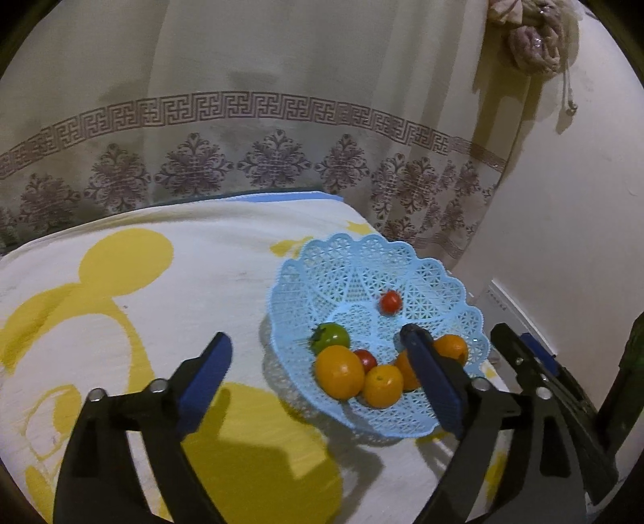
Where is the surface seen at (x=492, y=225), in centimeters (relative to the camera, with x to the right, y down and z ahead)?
(65.5, -15.1, 76.0)

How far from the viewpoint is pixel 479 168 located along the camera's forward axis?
69.0 centimetres

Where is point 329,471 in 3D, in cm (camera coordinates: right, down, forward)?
(0.8, 15.9, 14.2)

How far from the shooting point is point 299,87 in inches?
13.86

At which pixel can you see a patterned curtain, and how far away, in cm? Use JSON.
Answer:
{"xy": [281, 121], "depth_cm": 39.0}

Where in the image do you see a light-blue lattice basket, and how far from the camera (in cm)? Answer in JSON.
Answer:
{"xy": [322, 278], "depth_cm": 26.3}

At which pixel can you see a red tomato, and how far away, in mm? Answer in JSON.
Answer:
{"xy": [390, 302], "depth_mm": 262}

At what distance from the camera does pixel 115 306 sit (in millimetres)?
201

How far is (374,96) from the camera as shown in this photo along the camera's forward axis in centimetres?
41.8

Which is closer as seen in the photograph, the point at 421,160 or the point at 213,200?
the point at 213,200

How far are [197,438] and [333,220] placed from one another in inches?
13.57

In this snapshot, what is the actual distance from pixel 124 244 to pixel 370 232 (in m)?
0.38

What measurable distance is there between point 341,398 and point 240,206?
297 millimetres

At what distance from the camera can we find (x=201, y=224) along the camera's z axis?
1.089 ft

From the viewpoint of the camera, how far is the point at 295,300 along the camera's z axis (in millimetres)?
227

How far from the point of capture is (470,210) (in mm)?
784

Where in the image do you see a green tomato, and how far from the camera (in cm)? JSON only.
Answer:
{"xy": [331, 337], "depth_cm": 20.3}

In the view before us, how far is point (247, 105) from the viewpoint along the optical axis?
345 millimetres

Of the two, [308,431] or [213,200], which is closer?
[308,431]

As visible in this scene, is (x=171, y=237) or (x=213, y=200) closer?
(x=171, y=237)

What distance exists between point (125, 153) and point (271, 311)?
0.38m
